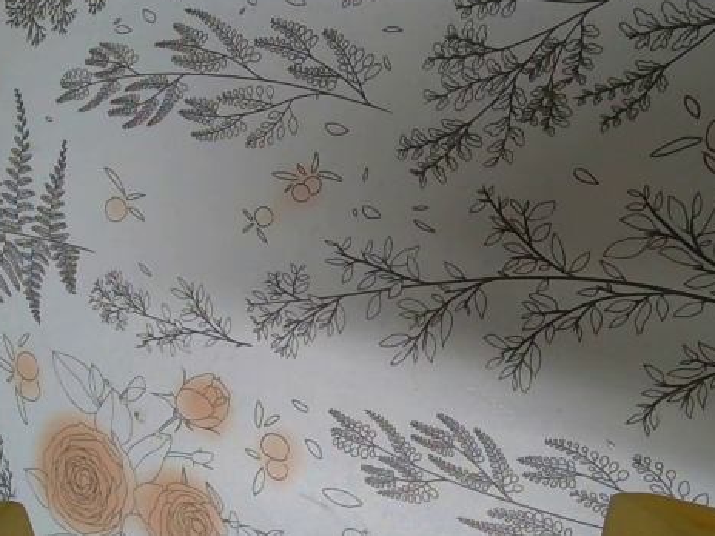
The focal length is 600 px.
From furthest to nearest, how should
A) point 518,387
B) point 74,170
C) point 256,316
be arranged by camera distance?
point 74,170 → point 256,316 → point 518,387

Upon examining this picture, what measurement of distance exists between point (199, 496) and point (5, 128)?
0.140m

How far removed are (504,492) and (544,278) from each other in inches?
2.05

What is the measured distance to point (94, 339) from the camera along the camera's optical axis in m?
0.187

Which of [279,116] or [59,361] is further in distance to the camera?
[59,361]

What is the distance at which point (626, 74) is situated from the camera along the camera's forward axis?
13.5 cm

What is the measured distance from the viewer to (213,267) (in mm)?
171

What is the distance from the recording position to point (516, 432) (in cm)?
14.4

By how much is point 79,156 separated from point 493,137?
0.420 ft

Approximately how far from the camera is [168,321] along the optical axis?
0.177 m

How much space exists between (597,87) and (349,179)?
0.060m

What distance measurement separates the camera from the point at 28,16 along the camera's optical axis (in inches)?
7.60

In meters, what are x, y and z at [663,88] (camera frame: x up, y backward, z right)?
(0.038, -0.132, 0.064)

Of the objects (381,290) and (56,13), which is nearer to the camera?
(381,290)

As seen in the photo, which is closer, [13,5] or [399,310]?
[399,310]

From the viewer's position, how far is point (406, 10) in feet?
0.493

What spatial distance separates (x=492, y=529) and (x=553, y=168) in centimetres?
8.7

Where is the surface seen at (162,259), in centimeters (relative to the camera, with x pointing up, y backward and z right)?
(0.3, -17.7, -5.9)

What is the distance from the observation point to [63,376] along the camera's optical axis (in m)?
0.192

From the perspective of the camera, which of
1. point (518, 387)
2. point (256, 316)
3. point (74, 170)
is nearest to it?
point (518, 387)

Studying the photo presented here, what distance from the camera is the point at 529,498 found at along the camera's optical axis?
143 mm

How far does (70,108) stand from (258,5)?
0.236 ft

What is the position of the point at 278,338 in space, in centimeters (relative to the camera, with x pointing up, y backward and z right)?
(-1.9, -16.5, -2.2)
